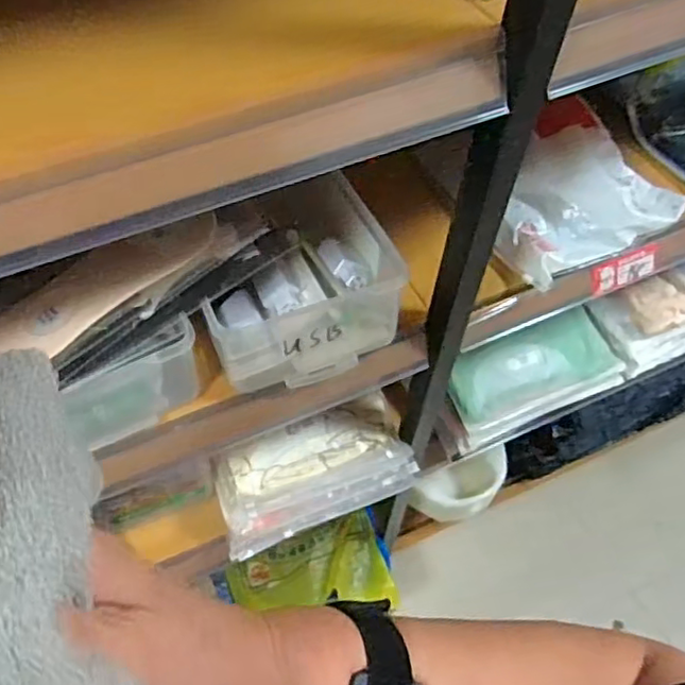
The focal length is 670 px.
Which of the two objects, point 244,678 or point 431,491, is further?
point 431,491

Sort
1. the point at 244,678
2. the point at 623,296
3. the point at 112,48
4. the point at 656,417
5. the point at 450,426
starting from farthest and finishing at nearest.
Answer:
1. the point at 656,417
2. the point at 623,296
3. the point at 450,426
4. the point at 112,48
5. the point at 244,678

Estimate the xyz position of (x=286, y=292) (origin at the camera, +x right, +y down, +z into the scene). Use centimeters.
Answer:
(-5.8, -5.1, 67.4)

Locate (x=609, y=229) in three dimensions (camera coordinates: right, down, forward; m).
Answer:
(0.294, -0.127, 0.777)

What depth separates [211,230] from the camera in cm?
56.1

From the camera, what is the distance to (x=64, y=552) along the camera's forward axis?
0.18 metres

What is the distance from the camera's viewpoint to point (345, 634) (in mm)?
282

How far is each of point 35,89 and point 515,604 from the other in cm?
134.3

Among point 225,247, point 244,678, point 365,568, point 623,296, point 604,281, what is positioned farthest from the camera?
point 365,568

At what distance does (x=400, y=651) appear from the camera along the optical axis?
0.957 ft

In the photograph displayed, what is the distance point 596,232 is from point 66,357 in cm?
58.5

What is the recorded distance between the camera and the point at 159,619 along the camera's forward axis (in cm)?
22.6

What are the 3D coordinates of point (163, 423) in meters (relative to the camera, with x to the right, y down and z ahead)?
(-0.175, 0.078, 0.639)

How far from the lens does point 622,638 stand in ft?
1.13

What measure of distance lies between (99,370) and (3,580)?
0.38 meters

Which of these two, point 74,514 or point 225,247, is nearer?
point 74,514

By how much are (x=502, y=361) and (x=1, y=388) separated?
0.90 m

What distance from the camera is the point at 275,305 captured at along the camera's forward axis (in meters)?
0.67

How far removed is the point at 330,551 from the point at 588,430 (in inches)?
21.71

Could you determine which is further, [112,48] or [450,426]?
[450,426]

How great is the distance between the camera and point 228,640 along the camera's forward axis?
24.6cm

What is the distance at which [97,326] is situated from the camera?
50.8 centimetres

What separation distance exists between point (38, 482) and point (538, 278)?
25.46 inches
